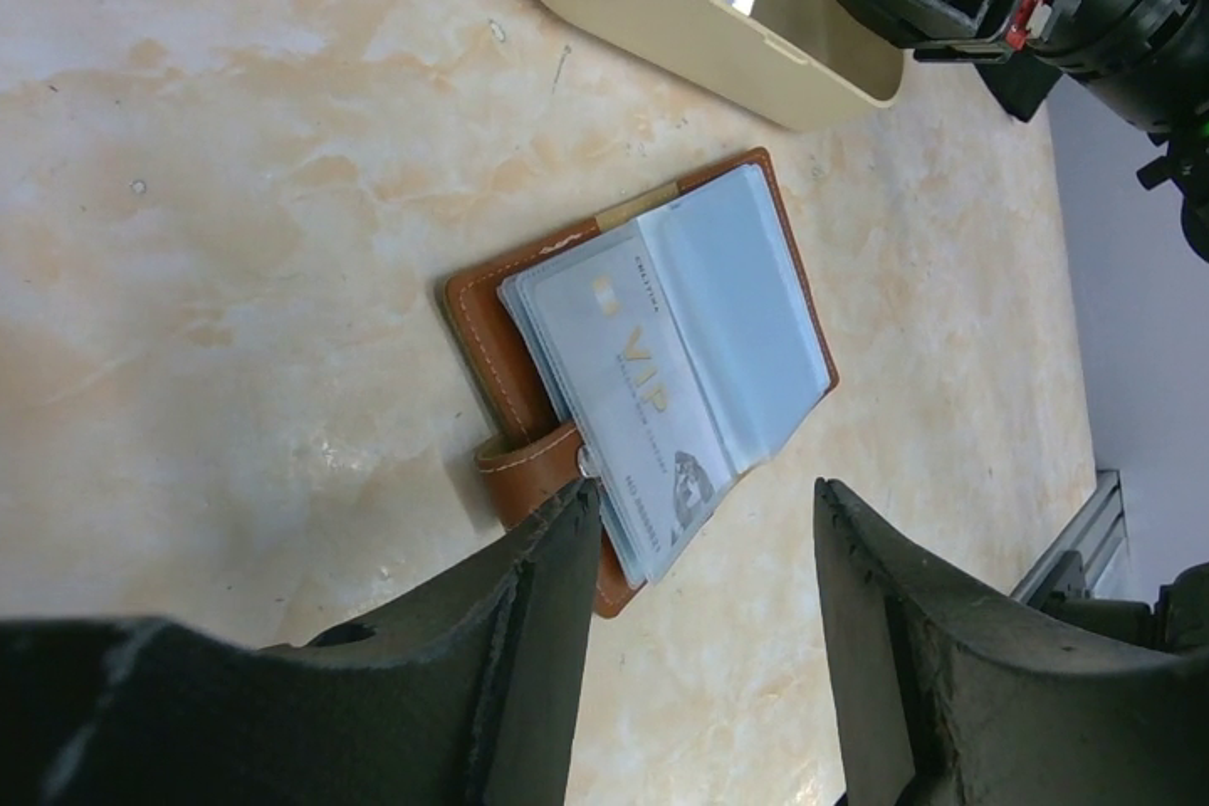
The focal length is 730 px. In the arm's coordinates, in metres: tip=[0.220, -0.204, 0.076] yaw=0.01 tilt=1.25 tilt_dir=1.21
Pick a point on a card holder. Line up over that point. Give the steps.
Card holder: pixel (528, 460)
Where the gripper would land: (519, 510)
Error right in the image ≈ -0.009 m
Error up in the image ≈ 0.011 m
Image right, in the arm's axes = (cos(yaw), sin(yaw)) = (cos(0.01), sin(0.01)) = (1.000, 0.010)
Image up, in the arm's axes = (-sin(yaw), cos(yaw)) = (-0.010, 1.000)
Move = error right × image right + error up × image up = -0.009 × (1.000, 0.010) + 0.011 × (-0.010, 1.000) = (-0.009, 0.011) m
Goal = tip + move = (0.220, -0.204) + (-0.009, 0.011) = (0.211, -0.193) m
Distance to move = √((-0.009)² + 0.011²) = 0.014 m
Lined up before the move (within 0.02 m)? 0.014 < 0.02, so yes
